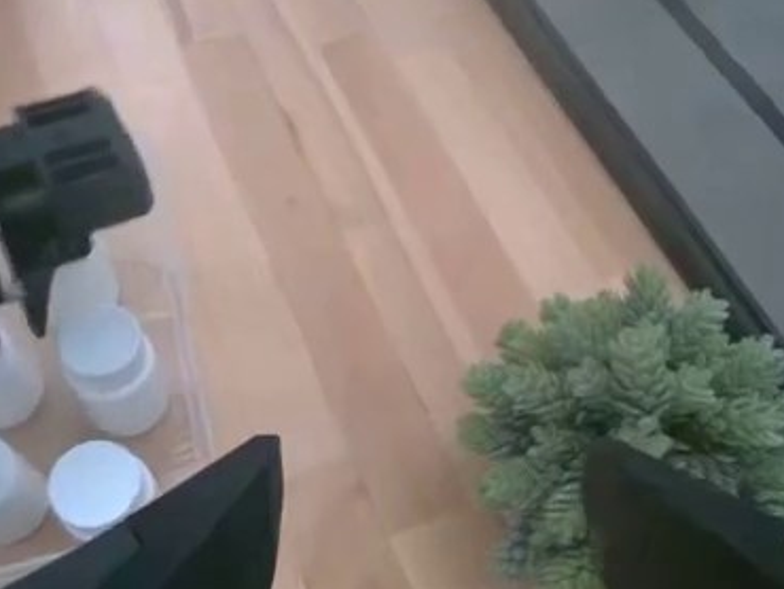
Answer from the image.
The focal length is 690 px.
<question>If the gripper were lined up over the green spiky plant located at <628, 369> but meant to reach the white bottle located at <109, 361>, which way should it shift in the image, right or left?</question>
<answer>left</answer>
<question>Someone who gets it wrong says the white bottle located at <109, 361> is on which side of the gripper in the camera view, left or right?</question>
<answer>right</answer>
